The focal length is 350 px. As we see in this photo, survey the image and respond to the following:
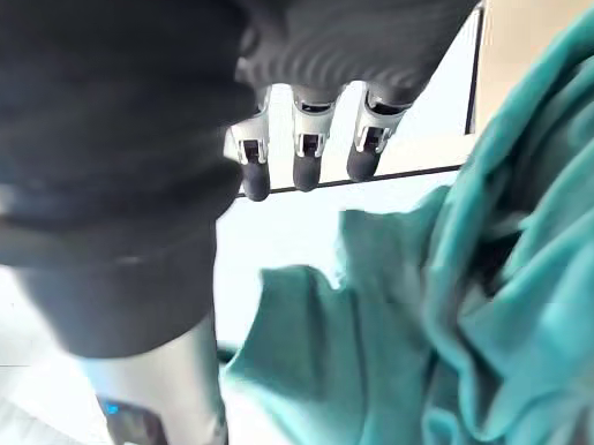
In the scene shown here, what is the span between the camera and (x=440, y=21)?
0.243 feet

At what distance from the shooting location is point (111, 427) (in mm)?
72

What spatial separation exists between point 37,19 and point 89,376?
2.25 inches

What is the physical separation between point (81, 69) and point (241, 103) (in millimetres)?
27

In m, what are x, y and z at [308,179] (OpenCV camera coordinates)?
(0.006, -0.021, 0.168)

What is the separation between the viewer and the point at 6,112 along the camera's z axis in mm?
40

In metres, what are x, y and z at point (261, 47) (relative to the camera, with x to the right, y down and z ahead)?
(-0.006, -0.032, 0.063)

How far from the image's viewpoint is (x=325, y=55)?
0.07 metres

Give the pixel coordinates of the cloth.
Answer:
(540,315)

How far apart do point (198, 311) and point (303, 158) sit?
108 mm

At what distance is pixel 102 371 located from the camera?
0.06m

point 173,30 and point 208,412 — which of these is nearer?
point 173,30

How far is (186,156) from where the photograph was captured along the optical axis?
2.29 inches

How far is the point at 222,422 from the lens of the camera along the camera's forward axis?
0.09m

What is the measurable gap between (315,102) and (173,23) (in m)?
0.09

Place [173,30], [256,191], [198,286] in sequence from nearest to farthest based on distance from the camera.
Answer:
[173,30], [198,286], [256,191]

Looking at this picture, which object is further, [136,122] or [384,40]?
[384,40]

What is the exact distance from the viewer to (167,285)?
0.06m
